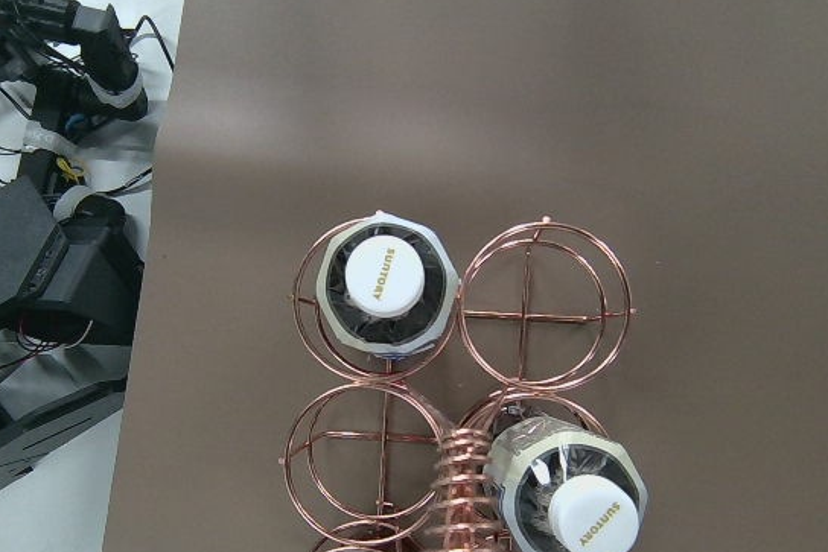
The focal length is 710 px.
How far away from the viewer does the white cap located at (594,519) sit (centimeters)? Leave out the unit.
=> 27.7
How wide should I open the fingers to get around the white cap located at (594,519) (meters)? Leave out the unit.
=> 0.035
